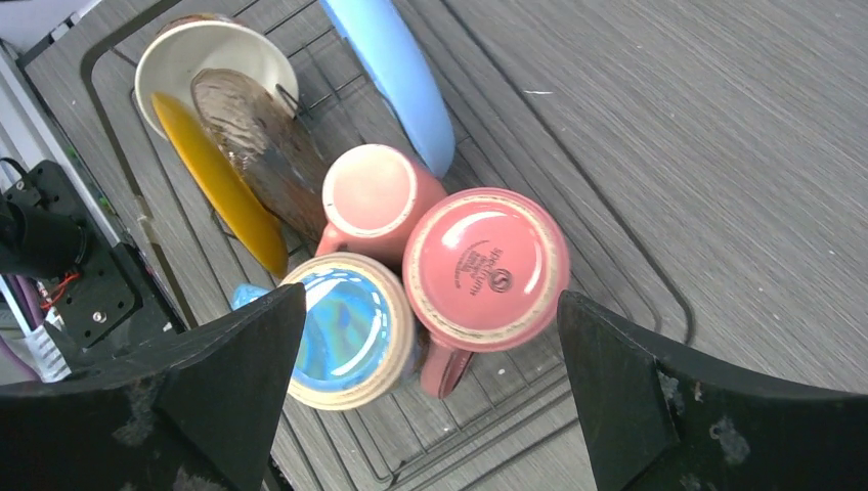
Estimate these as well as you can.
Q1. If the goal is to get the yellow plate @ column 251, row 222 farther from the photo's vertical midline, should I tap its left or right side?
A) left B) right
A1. B

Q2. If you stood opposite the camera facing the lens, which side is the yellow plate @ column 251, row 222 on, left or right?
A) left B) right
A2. B

